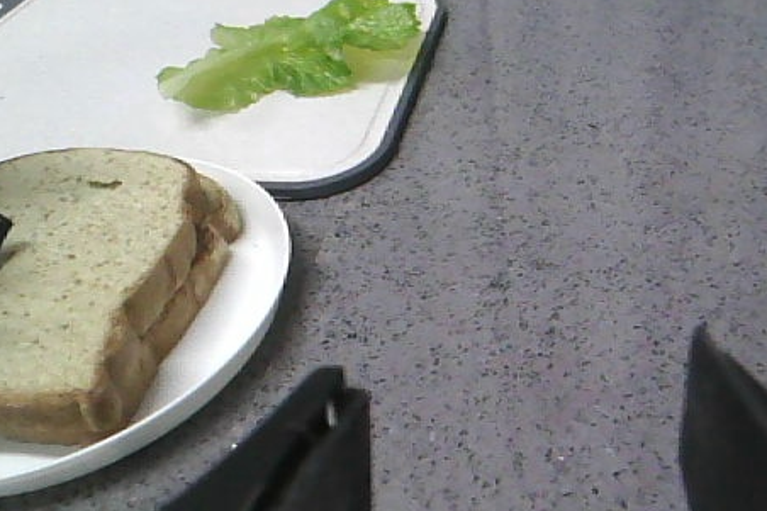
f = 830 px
What's the horizontal direction, as seen in this image, that the lettuce @ (296, 53) should be moved to line up with the gripper?
Answer: Right
Toward the plate @ (246, 296): must the thick bread @ (68, 263) shift left or right in the frame?
Answer: Right
To reach the plate @ (246, 296), which vertical direction in the picture must the lettuce @ (296, 53) travel?
Answer: Down
Is the lettuce @ (296, 53) at a smaller or larger distance from the camera than the thick bread @ (68, 263)? Say closer or farther.
Answer: Farther
Direction in the image for moving the lettuce @ (296, 53) to the thick bread @ (68, 263)? Answer up or down.
Answer: Down
